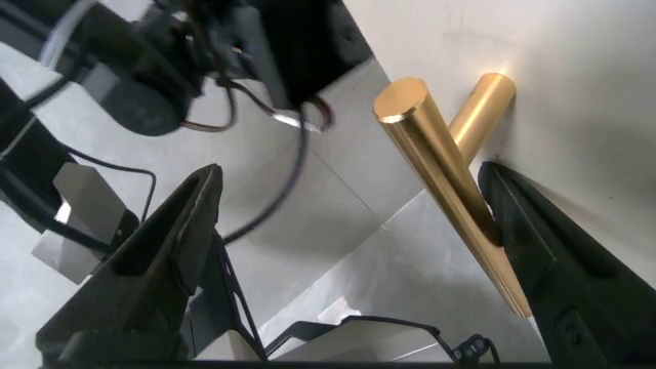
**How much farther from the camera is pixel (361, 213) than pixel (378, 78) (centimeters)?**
approx. 22.0 centimetres

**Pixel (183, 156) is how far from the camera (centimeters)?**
approx. 60.0 centimetres

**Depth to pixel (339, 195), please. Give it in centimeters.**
approx. 78.3 centimetres

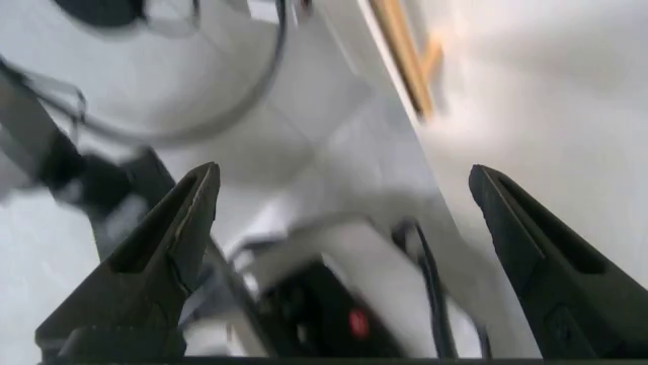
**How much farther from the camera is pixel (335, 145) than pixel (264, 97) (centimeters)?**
approx. 17.6 centimetres

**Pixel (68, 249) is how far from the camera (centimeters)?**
approx. 71.5 centimetres

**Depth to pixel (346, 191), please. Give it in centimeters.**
approx. 85.4 centimetres

